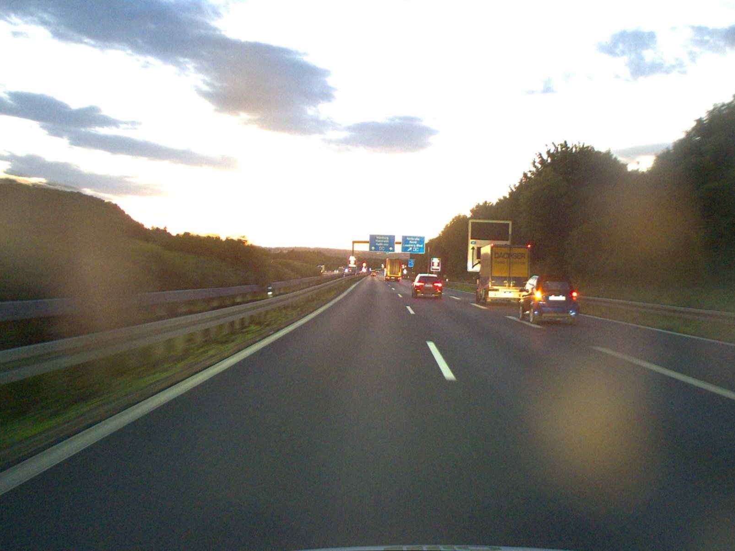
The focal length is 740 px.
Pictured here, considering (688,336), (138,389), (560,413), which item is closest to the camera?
(560,413)

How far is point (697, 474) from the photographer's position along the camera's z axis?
5748mm

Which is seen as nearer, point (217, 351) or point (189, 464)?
point (189, 464)

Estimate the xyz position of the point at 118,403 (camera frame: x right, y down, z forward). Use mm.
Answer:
(-2911, 1425, 8847)

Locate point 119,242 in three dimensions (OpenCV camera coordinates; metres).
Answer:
(-3.78, -0.47, 11.49)

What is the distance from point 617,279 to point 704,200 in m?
13.5

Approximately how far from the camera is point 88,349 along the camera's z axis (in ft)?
29.9

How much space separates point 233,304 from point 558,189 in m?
47.5

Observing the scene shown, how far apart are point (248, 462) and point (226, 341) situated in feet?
35.5

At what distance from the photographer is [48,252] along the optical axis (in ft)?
30.9

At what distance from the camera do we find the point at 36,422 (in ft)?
23.2

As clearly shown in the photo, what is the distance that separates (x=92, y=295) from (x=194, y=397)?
1803 millimetres

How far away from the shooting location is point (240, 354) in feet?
47.2

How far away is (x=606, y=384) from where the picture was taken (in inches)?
411

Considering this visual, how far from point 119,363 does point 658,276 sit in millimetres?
31091

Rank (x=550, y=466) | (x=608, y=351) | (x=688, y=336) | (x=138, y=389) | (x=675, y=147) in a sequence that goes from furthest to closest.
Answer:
1. (x=675, y=147)
2. (x=688, y=336)
3. (x=608, y=351)
4. (x=138, y=389)
5. (x=550, y=466)

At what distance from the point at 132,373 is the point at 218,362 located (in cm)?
212

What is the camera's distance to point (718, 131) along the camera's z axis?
44.2 metres

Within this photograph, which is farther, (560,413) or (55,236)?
(55,236)

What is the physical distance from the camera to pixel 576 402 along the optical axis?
8.99 metres

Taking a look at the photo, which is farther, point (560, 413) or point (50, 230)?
point (50, 230)

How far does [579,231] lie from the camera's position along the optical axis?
54174mm

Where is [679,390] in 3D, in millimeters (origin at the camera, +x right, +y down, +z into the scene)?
(4281, 1506, 10005)
